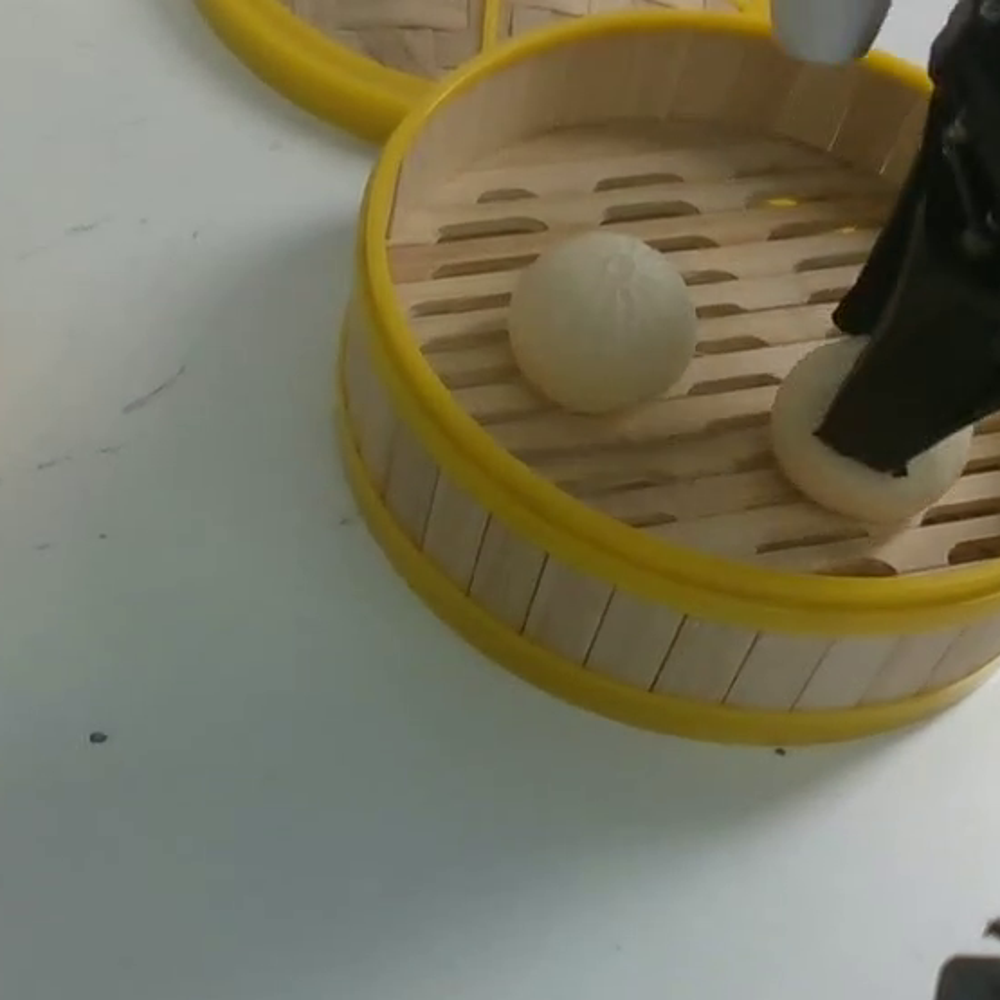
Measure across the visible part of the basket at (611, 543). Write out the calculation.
Real size ≈ 21.7 cm
Edges: (433, 97), (999, 663)
Size in the image = √((999 − 433)² + (663 − 97)²) = 800 px
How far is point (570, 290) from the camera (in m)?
0.41
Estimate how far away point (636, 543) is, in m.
0.37
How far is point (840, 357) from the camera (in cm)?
39.9
